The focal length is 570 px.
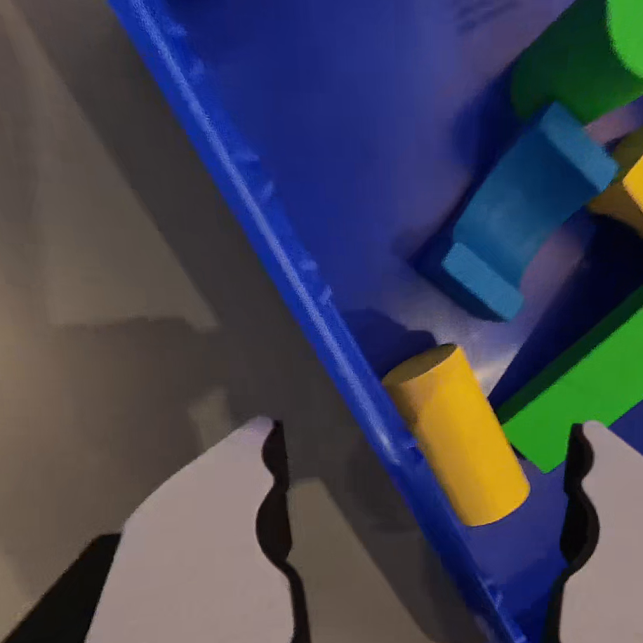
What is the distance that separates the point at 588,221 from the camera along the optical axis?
0.21 metres

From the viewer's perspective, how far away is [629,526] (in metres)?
0.08

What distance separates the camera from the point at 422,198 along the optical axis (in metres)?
0.21

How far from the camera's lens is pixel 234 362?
0.674ft

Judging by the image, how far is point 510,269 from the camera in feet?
0.65

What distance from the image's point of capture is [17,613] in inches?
7.98
